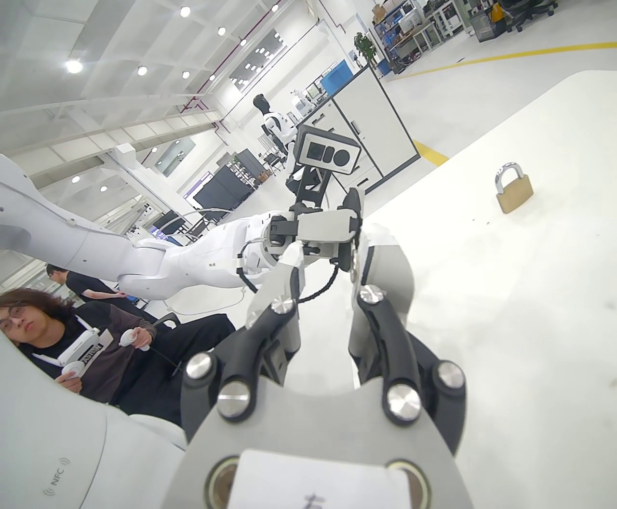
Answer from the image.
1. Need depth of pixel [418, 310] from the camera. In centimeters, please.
Depth: 30.7 cm.
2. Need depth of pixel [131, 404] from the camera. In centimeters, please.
Depth: 96.0 cm.
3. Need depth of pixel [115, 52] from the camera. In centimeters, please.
Depth: 340.5 cm.
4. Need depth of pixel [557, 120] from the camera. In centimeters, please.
Depth: 34.1 cm.
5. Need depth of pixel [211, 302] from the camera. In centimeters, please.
Depth: 298.0 cm.
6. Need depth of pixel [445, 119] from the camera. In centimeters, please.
Depth: 226.7 cm.
